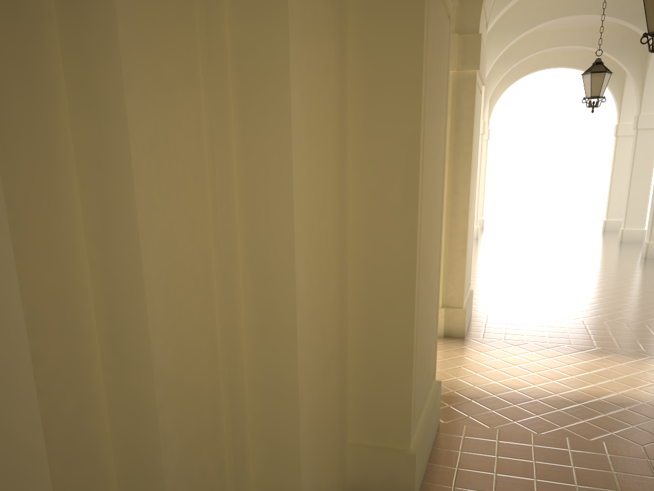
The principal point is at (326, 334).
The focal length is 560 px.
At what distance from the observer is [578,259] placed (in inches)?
600

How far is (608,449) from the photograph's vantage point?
483 cm

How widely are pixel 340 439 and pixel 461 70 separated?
5.60 metres

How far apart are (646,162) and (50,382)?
20.2m

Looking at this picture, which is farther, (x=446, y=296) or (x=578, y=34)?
(x=578, y=34)

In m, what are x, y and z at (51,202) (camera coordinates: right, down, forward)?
(-1.01, -0.48, 2.04)

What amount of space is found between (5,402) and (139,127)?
1.15m

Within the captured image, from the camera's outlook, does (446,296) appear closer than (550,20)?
Yes

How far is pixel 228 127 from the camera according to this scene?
2.66 metres

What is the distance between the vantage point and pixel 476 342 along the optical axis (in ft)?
25.9

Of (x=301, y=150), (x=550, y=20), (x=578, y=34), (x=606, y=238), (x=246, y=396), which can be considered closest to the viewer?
(x=301, y=150)

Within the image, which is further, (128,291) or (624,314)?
(624,314)

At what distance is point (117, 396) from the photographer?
7.82ft

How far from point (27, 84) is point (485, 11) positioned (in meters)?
7.30

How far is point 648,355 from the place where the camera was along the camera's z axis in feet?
23.9

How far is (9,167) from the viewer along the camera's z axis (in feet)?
6.11

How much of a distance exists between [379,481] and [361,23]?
3005 mm

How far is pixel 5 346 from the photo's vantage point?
2.03 m

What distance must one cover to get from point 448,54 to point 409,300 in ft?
7.03

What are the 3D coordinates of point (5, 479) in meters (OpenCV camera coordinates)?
(-1.28, 0.58, 2.22)

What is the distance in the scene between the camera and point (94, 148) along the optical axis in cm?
210

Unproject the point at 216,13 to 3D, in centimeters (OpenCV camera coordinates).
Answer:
(-49, -142, 248)

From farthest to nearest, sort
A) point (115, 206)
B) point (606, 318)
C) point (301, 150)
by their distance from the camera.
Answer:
1. point (606, 318)
2. point (301, 150)
3. point (115, 206)
